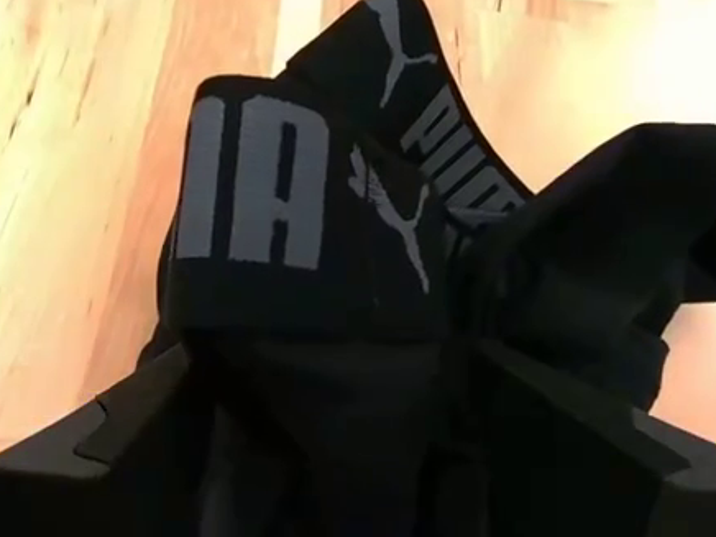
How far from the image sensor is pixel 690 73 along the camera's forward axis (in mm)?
247

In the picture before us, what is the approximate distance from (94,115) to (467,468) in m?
0.168

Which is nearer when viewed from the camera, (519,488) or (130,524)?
(130,524)

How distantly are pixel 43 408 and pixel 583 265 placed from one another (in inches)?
5.83

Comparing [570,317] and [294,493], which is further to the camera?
[570,317]

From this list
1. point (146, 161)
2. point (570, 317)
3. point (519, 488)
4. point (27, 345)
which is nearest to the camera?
point (519, 488)

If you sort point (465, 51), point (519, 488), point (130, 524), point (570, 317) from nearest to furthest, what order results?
point (130, 524) < point (519, 488) < point (570, 317) < point (465, 51)

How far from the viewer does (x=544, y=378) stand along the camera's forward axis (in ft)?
0.295

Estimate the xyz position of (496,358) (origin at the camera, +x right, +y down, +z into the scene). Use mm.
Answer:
(25, 16, 99)

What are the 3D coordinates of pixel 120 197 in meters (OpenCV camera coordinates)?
(-0.081, -0.024, 0.173)

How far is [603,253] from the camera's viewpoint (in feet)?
0.405

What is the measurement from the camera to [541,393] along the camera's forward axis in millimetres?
84

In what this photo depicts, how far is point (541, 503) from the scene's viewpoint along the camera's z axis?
84 millimetres

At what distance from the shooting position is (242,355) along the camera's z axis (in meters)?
0.081

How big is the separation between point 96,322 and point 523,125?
0.570 ft

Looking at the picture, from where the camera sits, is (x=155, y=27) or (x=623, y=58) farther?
(x=623, y=58)

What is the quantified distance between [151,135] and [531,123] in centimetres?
14.6

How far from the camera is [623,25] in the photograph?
25.1cm

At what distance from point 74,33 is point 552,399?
209 mm

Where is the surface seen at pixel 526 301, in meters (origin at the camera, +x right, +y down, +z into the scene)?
(0.036, 0.007, 0.121)

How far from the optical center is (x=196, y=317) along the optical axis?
76mm

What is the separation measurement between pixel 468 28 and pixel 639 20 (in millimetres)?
82

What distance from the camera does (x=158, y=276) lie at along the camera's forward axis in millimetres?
159
